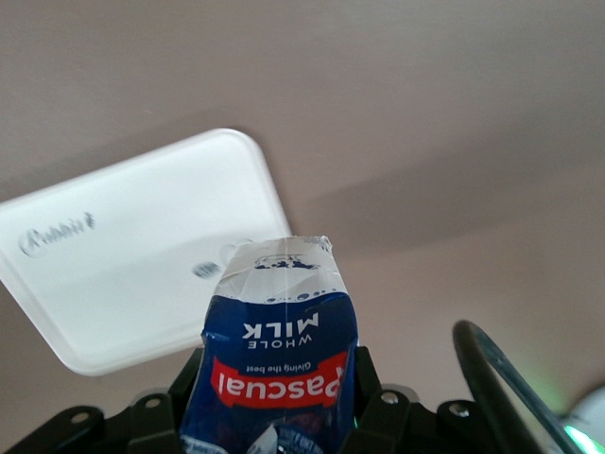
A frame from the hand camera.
Estimate the distance that separates the point at column 266, row 271 and the point at column 424, row 28. Answer in centimetres. Answer: 30.5 centimetres.
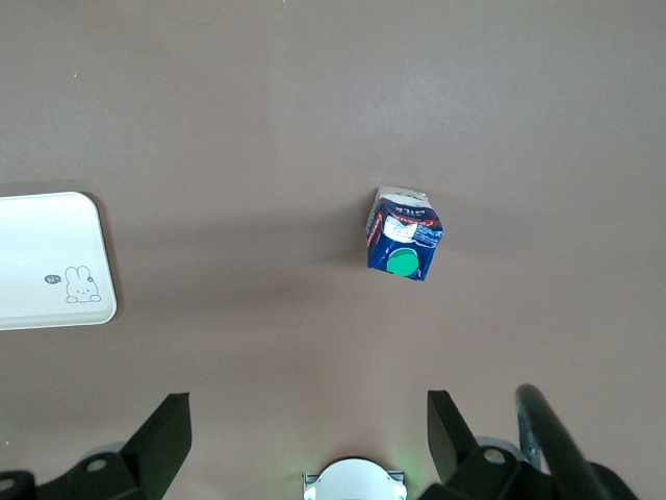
Estimate the distance that separates the point at column 91, row 147 and the point at column 83, row 70. Answer in centimetres. Answer: 11.0 centimetres.
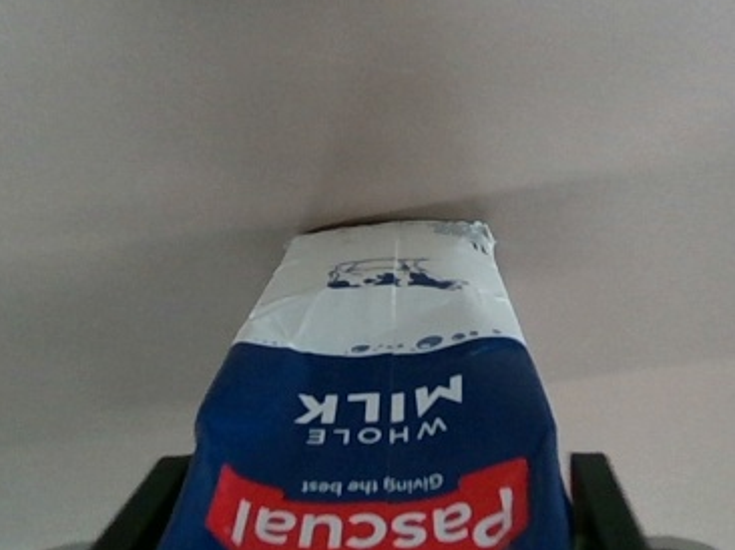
Estimate the distance that separates the point at column 593, row 510 and the point at column 147, row 314. Answer in centimetres. Answer: 21.5 centimetres.
